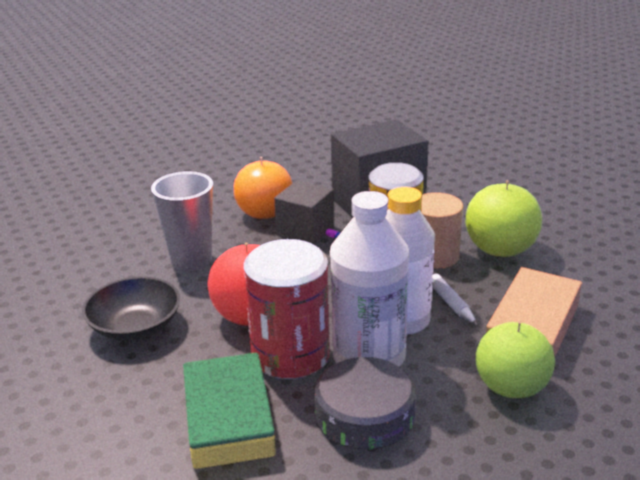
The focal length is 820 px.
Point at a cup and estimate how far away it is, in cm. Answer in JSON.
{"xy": [186, 218], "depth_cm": 87.5}
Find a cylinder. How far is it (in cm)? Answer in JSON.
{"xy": [444, 226], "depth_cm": 88.0}
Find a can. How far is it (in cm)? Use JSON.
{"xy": [288, 308], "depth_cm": 70.9}
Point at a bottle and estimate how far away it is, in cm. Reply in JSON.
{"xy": [369, 285], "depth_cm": 70.4}
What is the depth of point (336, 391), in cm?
68.7
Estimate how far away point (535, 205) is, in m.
0.894
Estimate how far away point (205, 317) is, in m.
0.841
